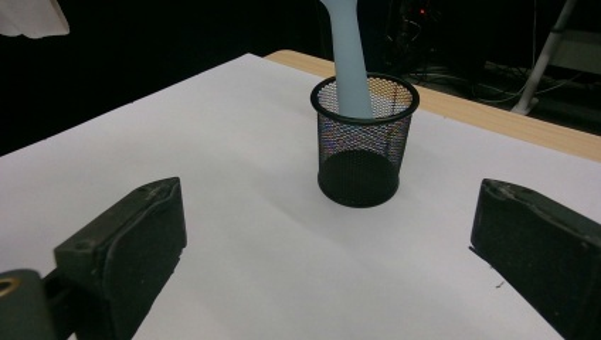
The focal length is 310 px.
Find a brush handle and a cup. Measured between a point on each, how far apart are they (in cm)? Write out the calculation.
Brush handle: at (353, 99), depth ≈ 27.2 cm
Cup: at (362, 143), depth ≈ 24.6 cm
Offset in the image plane ≈ 4.1 cm
Depth offset = 27.2 − 24.6 = 2.6 cm
Straight-line distance = √(offset in the image plane² + depth offset²) = √(4.1² + 2.6²) = 4.9 cm
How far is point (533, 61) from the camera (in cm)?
147.1
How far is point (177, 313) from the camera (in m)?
0.23
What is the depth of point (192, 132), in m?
0.41
